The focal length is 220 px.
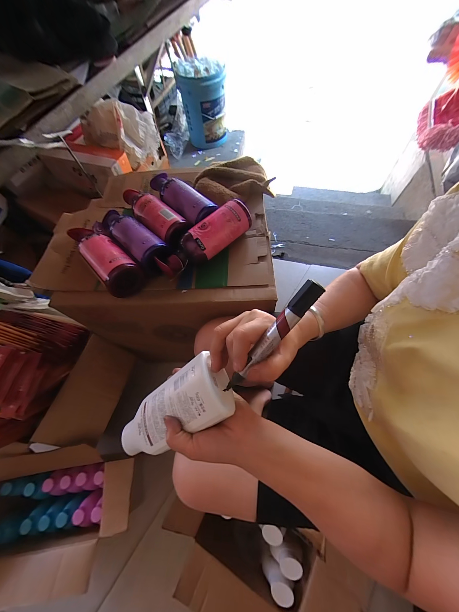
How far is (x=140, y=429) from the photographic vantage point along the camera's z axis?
0.992 feet

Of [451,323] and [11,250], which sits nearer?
[451,323]

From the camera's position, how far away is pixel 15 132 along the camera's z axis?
299 mm

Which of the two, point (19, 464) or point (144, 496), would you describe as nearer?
point (19, 464)

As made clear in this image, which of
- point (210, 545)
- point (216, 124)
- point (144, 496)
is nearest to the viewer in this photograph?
point (210, 545)

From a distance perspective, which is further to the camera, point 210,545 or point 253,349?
point 210,545

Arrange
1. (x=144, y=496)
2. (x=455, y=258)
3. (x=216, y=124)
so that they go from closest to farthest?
(x=455, y=258)
(x=144, y=496)
(x=216, y=124)

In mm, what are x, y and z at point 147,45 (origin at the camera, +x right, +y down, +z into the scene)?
(-165, -524, 437)

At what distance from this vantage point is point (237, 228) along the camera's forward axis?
0.472 metres

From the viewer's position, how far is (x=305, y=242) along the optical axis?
3.767 ft

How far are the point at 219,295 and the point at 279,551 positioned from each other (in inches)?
23.52

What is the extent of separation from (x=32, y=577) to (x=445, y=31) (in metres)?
1.995

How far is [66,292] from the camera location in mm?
476

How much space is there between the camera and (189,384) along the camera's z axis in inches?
10.07

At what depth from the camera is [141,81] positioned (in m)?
0.877

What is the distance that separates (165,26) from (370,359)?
28.84 inches

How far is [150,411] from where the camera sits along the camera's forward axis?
0.295 metres

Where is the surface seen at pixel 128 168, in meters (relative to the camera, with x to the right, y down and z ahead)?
(-0.401, -0.541, 0.858)

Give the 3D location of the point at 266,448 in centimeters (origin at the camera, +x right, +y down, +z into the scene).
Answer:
(4.0, 15.3, 23.4)

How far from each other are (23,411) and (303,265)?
108.8cm

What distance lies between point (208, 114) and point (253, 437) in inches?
63.90

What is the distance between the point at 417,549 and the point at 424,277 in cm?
25.8

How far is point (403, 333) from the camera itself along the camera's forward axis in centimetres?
24.3
